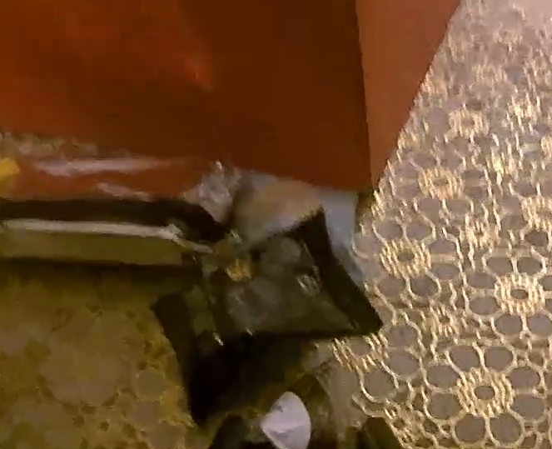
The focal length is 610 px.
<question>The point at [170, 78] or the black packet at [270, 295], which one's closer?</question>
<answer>the black packet</answer>
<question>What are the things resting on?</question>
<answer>They are on a surface with a gold and grey floral pattern.</answer>
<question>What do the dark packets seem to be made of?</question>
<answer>Shiny plastic film</answer>
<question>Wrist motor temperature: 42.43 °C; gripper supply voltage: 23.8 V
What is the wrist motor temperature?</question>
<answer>The wrist motor temperature is 42.43 °C.</answer>
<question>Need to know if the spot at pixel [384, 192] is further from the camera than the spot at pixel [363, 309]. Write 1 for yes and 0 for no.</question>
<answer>1</answer>
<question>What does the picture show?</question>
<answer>A blurry close-up shows dark, shiny packets beside a large reddish-orange object on a flower-patterned surface.</answer>
